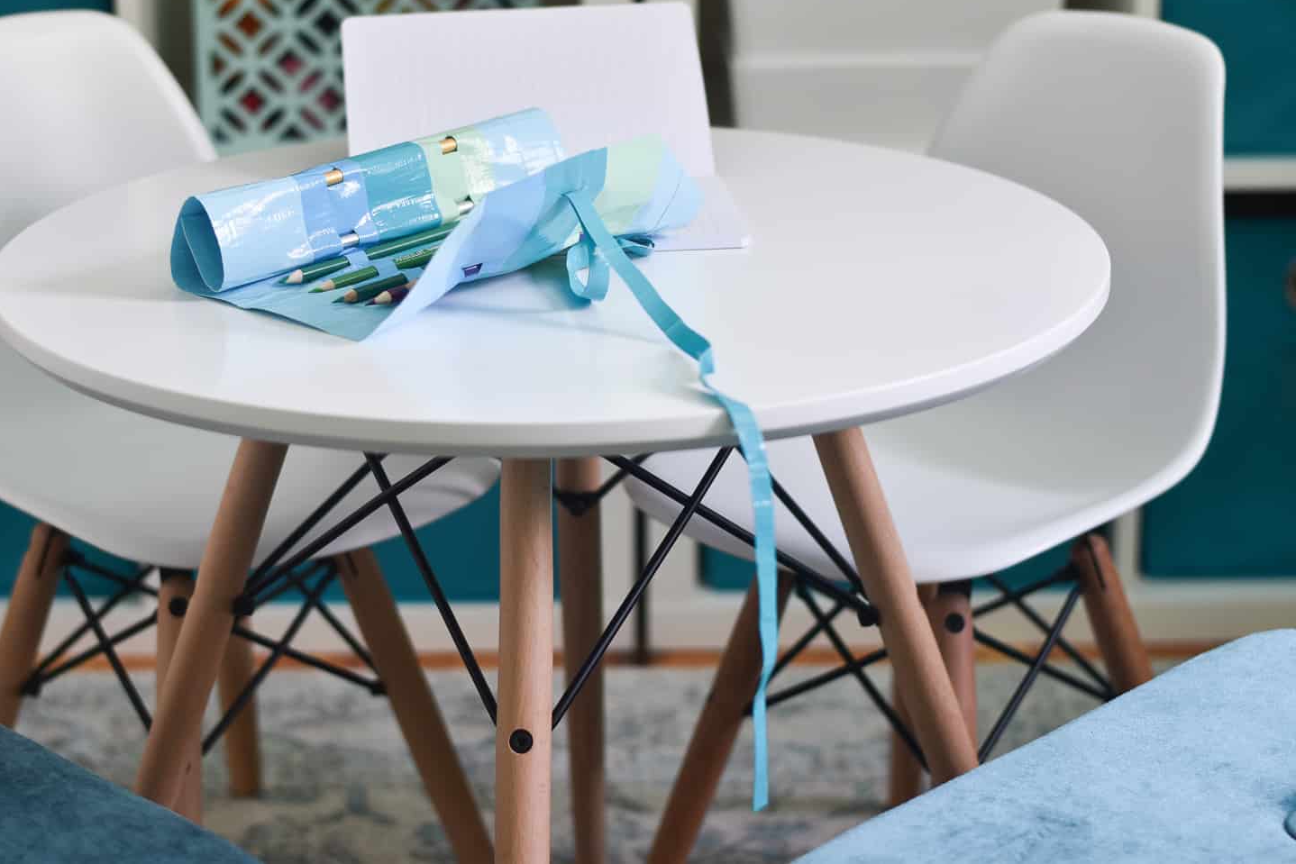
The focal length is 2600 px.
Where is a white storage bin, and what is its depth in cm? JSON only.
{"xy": [884, 6], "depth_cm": 195.4}
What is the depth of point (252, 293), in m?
1.297
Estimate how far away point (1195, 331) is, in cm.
156.7
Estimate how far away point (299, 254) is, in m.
1.311
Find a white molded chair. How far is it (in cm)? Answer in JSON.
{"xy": [75, 443], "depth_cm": 163.4}
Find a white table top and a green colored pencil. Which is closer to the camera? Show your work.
White table top: pixel (594, 373), depth: about 119.7 cm
Green colored pencil: pixel (408, 241), depth: about 134.7 cm
Comparison: 119.7 < 134.7
Closer to the camera: white table top
